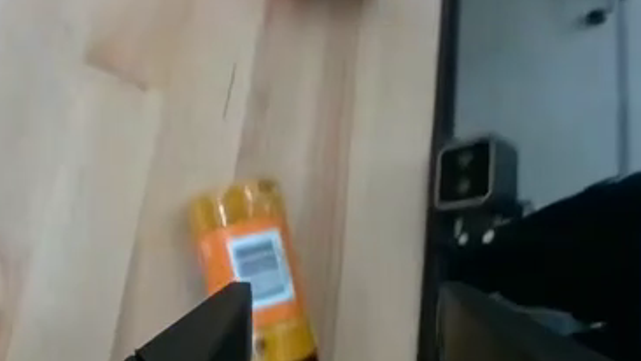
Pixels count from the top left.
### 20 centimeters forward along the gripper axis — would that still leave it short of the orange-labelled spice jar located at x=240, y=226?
no

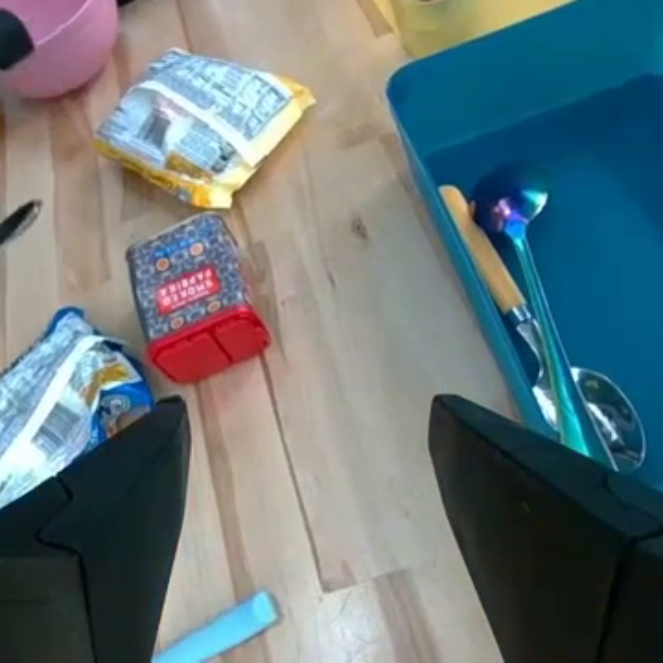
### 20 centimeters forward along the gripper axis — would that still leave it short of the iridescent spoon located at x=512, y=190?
yes

